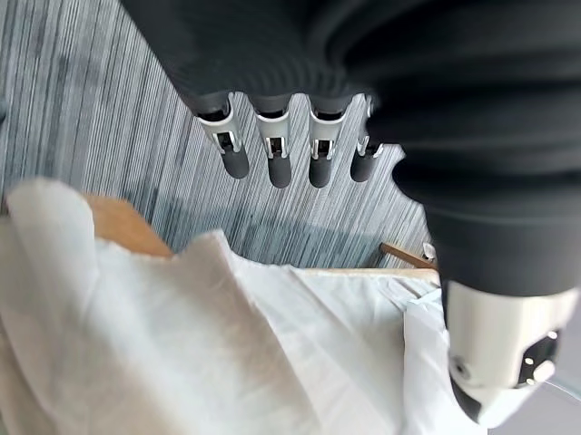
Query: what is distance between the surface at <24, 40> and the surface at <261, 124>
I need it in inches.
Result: 20 in
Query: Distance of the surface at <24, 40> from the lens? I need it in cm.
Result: 40 cm
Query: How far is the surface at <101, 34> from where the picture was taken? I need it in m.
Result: 0.44 m
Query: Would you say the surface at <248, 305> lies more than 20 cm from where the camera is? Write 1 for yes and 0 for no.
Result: 1
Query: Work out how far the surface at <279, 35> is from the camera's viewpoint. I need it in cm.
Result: 6 cm
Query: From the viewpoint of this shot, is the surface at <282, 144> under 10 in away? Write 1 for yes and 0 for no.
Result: 1
